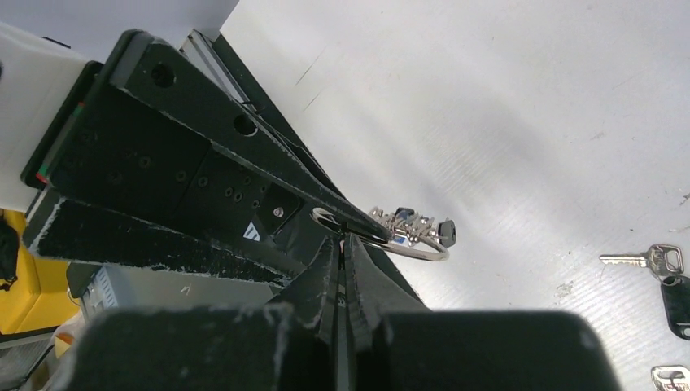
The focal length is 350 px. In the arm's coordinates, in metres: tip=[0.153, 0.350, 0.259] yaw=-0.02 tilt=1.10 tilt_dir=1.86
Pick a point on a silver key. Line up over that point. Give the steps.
Silver key: at (662, 258)
Where the gripper would land: (466, 244)
Gap right in the image ~ 0.151 m
Gap up in the image ~ -0.012 m
Image right, in the arm's axes = (cos(yaw), sin(yaw)) = (cos(-0.02), sin(-0.02)) = (1.000, -0.020)
Image up, in the arm's axes = (-sin(yaw), cos(yaw)) = (0.020, 1.000)
Move = gap right * image right + gap up * image up = 0.151 * (1.000, -0.020) + (-0.012) * (0.020, 1.000) = (0.151, -0.015) m
New position = tip + move = (0.153, 0.350) + (0.151, -0.015) = (0.304, 0.335) m
Distance to move = sqrt(0.151**2 + (-0.015)**2) = 0.152 m
Lined up before moving (within 0.02 m)? 0.152 >= 0.02, so no
